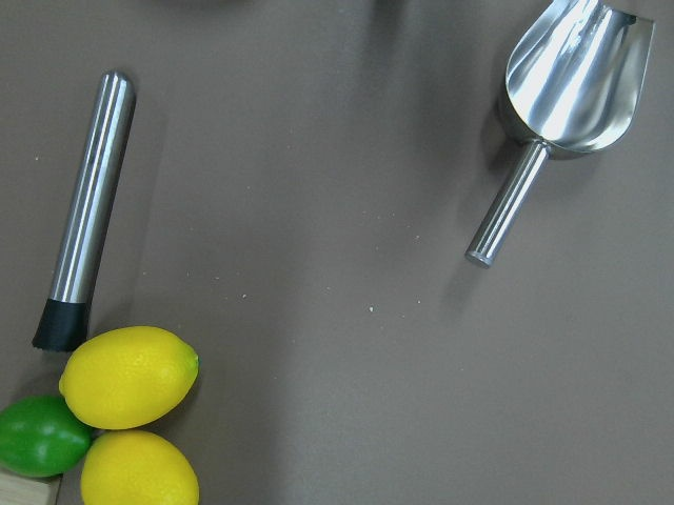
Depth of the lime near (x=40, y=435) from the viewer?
about 33 centimeters
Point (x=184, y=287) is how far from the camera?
about 37 centimeters
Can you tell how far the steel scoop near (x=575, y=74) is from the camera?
about 35 centimeters
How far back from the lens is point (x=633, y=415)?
about 37 centimeters
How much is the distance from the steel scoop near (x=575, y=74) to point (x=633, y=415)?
about 26 centimeters
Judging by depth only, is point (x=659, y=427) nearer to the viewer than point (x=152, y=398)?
nope
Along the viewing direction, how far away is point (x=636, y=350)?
about 37 centimeters
